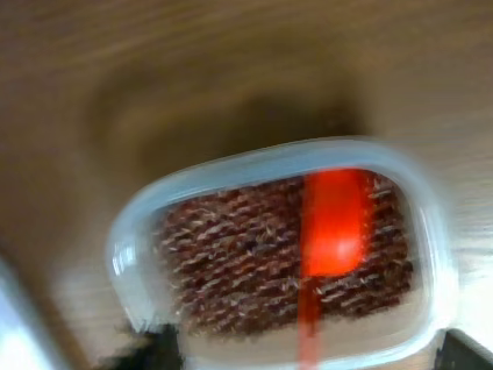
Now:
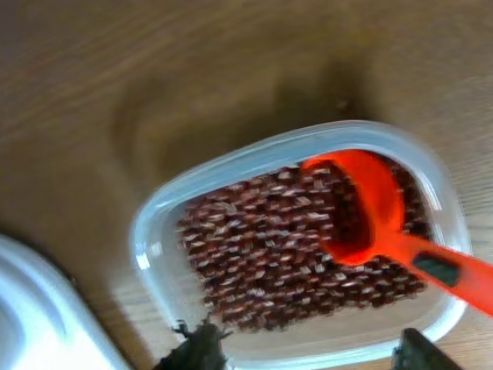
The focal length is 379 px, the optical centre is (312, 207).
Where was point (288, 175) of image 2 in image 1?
[279, 185]
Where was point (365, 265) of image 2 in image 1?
[346, 279]
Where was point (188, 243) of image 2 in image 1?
[165, 247]
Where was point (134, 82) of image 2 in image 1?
[116, 70]
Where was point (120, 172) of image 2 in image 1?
[87, 163]
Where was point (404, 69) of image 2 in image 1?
[396, 95]
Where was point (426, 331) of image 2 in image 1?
[401, 347]
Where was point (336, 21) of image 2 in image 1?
[337, 40]
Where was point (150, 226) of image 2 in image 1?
[129, 227]
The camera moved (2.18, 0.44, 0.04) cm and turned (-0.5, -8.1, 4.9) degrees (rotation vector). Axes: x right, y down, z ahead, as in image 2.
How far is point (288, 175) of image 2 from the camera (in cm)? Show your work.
Match in image 1: (279, 185)
Lens distortion: small
With the camera's turn undone = (279, 185) rotated by (0.5, 8.1, -4.9) degrees = (331, 182)
Parallax in x = 331 - 288 = 43 px
Pixels from centre = 331 - 312 = 19 px
Depth = (focal length × move right - pixels from centre × move ahead) / parallax = (379 × 2.18 - 19 × 0.04) / 43 = (826.22 - 0.76) / 43 = 825.46 / 43 = 19.2 cm
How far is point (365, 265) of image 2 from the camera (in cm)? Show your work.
Match in image 1: (346, 279)
Lens distortion: small
With the camera's turn undone = (346, 279) rotated by (0.5, 8.1, -4.9) degrees = (407, 272)
Parallax in x = 407 - 365 = 42 px
Pixels from centre = 407 - 312 = 95 px
Depth = (focal length × move right - pixels from centre × move ahead) / parallax = (379 × 2.18 - 95 × 0.04) / 42 = (826.22 - 3.8) / 42 = 822.42 / 42 = 19.6 cm
